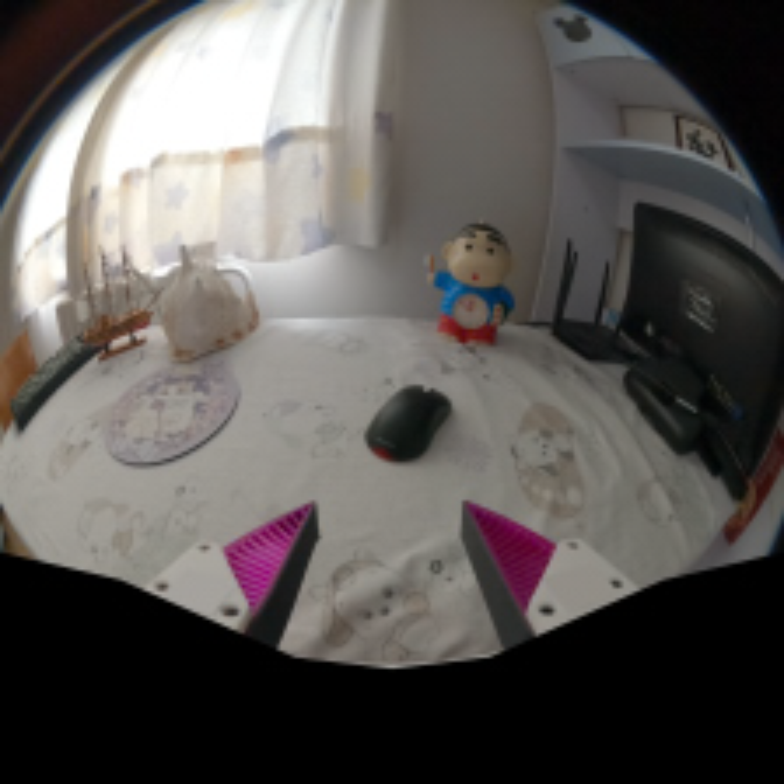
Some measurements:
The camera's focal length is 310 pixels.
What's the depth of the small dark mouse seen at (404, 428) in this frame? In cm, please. 31.7 centimeters.
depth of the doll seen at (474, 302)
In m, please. 0.502 meters.
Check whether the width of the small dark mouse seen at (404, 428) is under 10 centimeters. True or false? True.
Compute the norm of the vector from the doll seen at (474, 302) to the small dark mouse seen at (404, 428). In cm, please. 29.5 centimeters.
